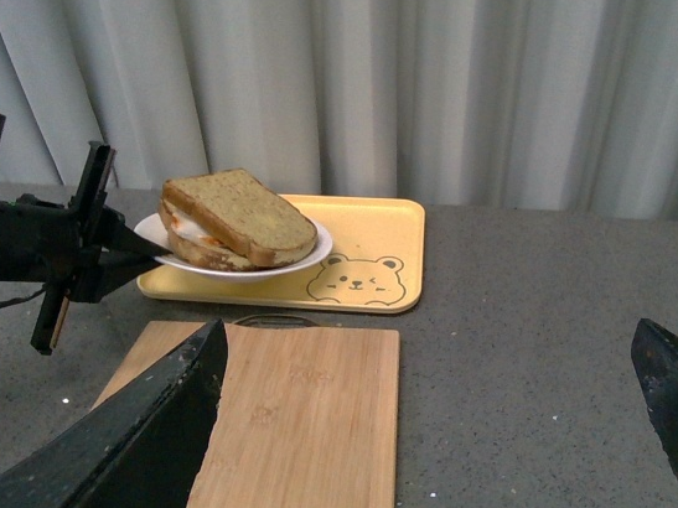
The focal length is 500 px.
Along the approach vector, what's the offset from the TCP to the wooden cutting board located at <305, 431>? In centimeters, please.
approx. 16.3 cm
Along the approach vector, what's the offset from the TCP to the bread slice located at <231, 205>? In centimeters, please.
approx. 35.5 cm
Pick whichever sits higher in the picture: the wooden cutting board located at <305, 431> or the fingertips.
the fingertips
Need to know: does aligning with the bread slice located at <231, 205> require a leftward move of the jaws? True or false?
true
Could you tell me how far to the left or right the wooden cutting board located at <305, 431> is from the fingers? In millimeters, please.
left by 63 mm
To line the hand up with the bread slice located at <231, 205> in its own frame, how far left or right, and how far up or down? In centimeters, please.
left by 15.6 cm, down by 16.2 cm
